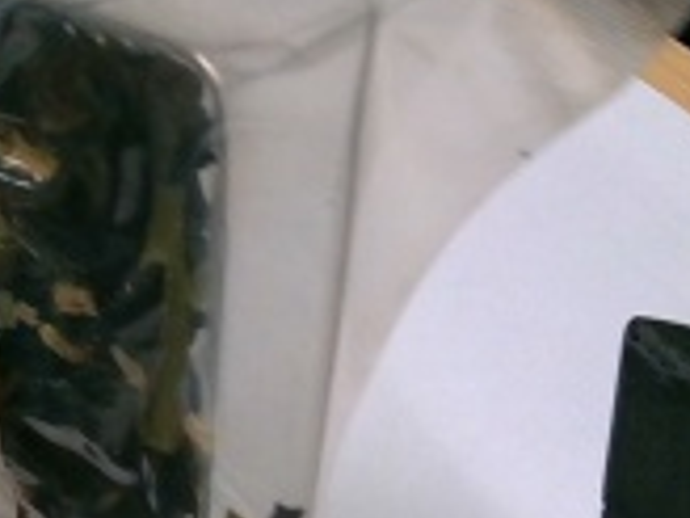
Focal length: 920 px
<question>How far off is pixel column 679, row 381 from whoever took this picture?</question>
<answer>8.9 cm.</answer>
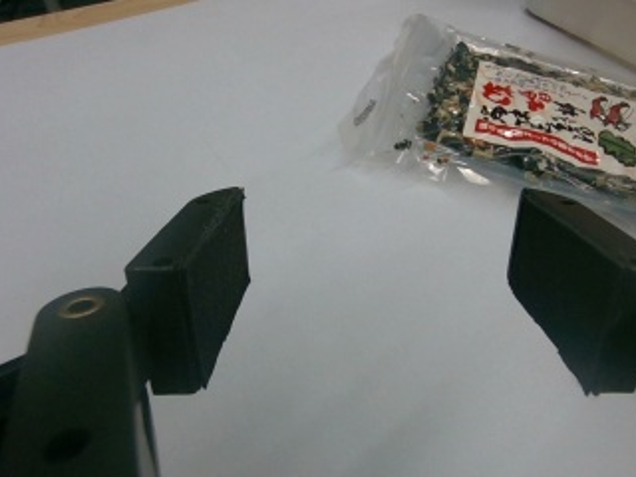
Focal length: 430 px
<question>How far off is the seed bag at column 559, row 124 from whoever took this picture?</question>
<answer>27.2 cm.</answer>
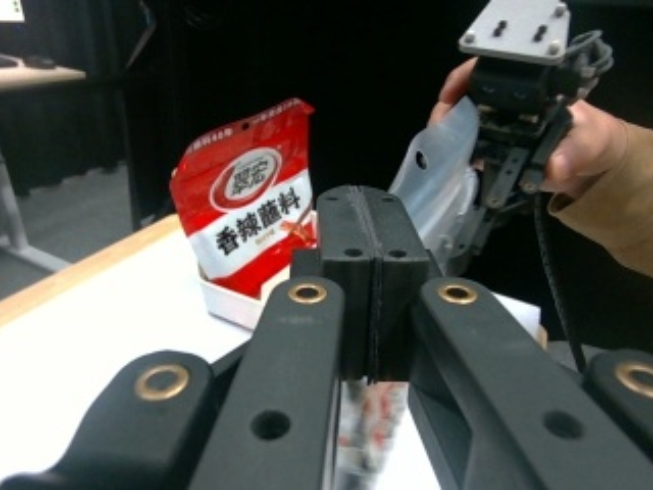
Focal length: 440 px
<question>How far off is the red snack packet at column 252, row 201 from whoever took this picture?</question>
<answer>45.9 cm.</answer>
